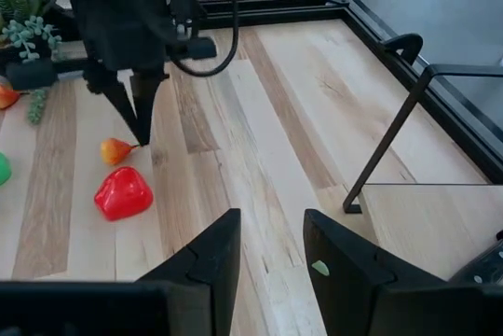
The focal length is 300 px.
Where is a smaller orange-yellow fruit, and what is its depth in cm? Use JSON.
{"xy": [0, 96], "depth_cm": 38.7}
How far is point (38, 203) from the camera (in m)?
0.318
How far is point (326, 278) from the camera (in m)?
0.082
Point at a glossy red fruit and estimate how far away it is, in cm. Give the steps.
Pixel: (125, 194)
Endpoints: (99, 210), (144, 181)
Span in pixels = sqrt((144 - 99)^2 + (210 - 181)^2) = 54 px
True span ≈ 5.1 cm
Distance from the camera = focal length * true span / span in pixels = 300 * 5.1 / 54 = 28.3 cm
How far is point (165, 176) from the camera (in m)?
0.349
